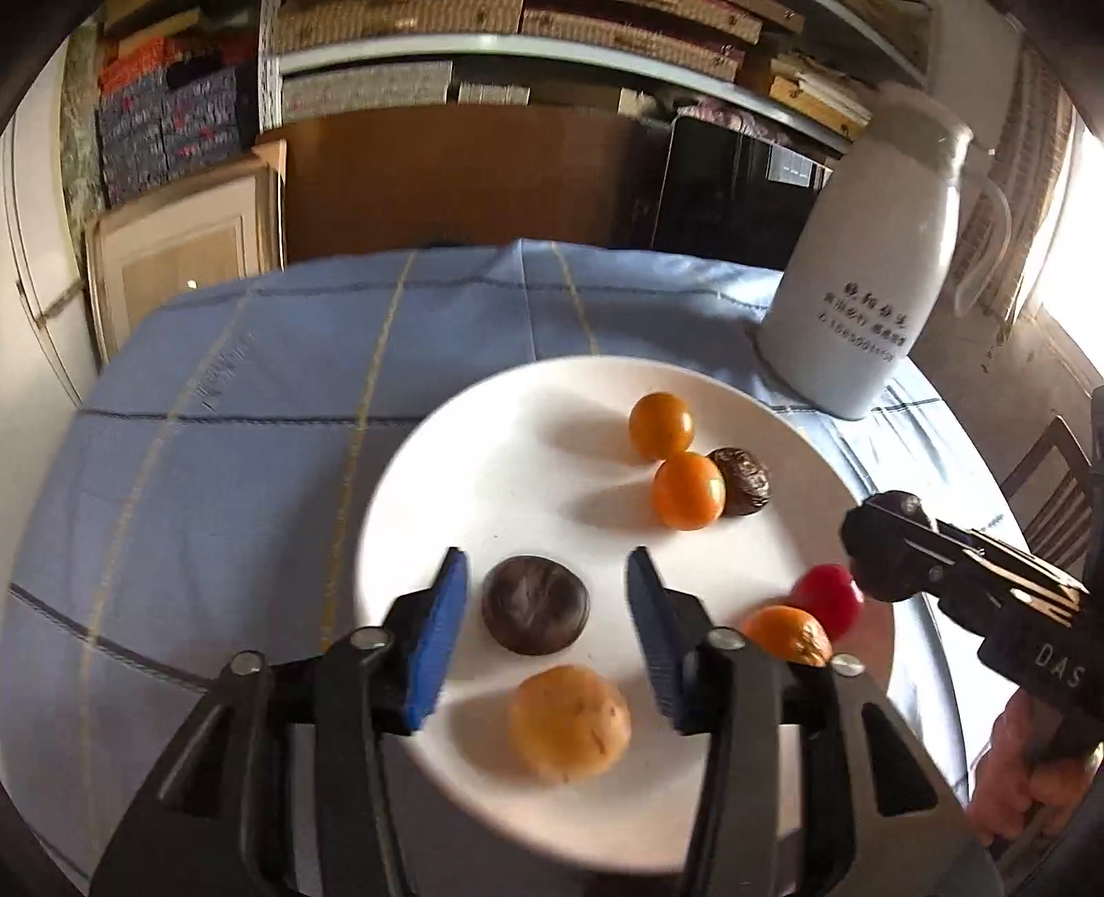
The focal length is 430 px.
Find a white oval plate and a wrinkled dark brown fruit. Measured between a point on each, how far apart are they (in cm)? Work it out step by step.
White oval plate: pixel (523, 465), depth ≈ 21.8 cm
Wrinkled dark brown fruit: pixel (535, 602), depth ≈ 15.2 cm
Gap across the image ≈ 5.0 cm
Depth gap = 21.8 - 15.2 = 6.6 cm
Straight-line distance = √(gap across the image² + depth gap²) = √(5.0² + 6.6²) = 8.3 cm
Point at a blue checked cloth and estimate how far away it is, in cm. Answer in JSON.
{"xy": [239, 444], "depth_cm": 21.2}
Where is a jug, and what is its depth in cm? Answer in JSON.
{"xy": [864, 275], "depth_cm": 23.1}
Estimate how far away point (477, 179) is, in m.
0.797
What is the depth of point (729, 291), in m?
0.416
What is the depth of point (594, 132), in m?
0.761
